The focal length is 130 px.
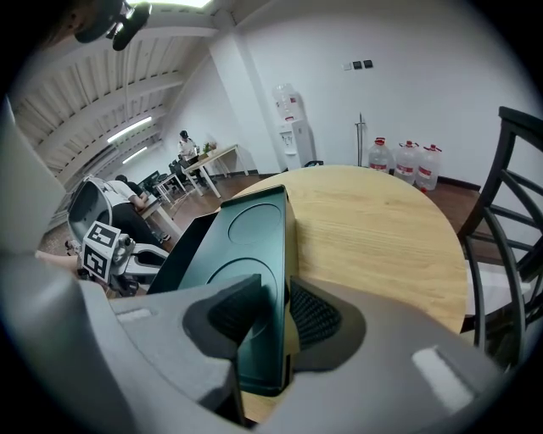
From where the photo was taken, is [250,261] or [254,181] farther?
[254,181]

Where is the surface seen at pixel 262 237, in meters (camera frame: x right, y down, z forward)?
(-0.011, 0.022, 0.144)

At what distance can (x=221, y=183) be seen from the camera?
2942 millimetres

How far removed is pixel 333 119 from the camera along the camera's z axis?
118.8cm

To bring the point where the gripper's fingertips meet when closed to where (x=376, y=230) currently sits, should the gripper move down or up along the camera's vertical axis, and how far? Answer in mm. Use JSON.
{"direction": "up", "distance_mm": 32}

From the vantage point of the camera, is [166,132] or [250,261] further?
[166,132]

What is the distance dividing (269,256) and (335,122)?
1726 mm

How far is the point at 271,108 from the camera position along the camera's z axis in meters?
1.43

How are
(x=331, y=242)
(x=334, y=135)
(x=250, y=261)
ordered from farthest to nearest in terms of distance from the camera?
1. (x=334, y=135)
2. (x=331, y=242)
3. (x=250, y=261)

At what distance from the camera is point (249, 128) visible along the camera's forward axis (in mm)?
1665

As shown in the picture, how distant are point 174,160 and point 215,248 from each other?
5.89 meters

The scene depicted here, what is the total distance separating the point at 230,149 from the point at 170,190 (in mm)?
4150

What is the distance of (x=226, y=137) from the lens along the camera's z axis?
2.25 m

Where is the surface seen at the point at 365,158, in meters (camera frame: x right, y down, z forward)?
(1.110, -0.716, 1.272)

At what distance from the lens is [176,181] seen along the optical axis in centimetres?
444.6

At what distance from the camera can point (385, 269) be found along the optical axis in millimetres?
135

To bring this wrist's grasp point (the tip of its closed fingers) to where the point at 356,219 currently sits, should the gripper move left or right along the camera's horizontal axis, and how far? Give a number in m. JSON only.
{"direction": "right", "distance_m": 0.162}

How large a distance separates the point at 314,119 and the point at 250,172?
65.18 inches

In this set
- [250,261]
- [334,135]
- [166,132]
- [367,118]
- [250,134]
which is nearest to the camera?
[250,261]

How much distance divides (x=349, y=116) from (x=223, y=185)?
2.61 meters

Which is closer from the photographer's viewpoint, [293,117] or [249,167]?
[293,117]

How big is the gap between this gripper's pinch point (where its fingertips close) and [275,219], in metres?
0.07

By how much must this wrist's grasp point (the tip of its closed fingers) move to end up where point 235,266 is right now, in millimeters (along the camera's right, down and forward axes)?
(-33, -1, 24)

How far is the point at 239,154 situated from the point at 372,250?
2699 millimetres

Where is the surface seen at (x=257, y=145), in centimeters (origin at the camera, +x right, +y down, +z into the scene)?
(-22.6, -110.4, 180.8)

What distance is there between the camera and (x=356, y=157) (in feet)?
4.37

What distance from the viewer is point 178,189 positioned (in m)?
4.50
